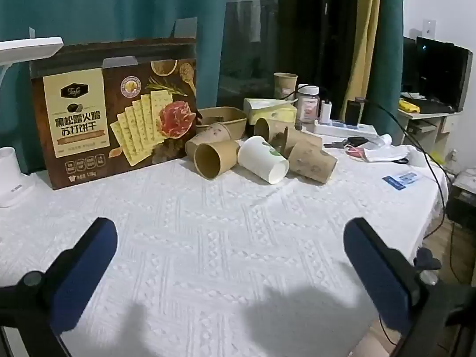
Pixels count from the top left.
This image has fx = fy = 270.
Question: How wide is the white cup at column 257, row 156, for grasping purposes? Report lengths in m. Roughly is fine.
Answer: 0.06 m

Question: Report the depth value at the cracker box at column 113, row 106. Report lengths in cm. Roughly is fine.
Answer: 46 cm

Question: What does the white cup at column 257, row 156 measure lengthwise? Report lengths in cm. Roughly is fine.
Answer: 10 cm

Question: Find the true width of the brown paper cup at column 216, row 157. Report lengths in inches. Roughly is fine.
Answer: 3 in

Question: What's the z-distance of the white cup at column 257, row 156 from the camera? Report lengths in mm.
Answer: 500 mm

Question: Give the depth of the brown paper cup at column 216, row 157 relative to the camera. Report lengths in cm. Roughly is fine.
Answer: 53 cm

